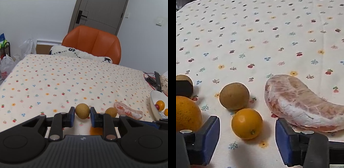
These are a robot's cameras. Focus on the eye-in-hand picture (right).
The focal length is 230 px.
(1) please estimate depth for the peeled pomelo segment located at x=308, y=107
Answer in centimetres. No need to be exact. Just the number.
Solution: 17
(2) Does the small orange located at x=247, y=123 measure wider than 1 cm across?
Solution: Yes
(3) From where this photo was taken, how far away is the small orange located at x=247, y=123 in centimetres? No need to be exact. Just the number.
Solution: 17
